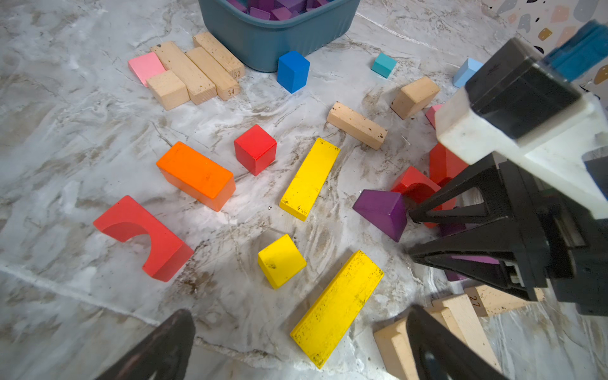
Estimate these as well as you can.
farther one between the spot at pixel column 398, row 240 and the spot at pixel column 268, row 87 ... the spot at pixel column 268, row 87
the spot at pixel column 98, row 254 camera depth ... 16cm
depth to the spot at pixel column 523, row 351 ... 20cm
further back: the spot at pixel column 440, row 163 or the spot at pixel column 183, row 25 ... the spot at pixel column 183, row 25
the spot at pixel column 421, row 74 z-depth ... 35cm
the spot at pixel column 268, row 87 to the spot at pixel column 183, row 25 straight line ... 15cm
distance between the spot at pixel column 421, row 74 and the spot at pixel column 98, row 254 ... 46cm
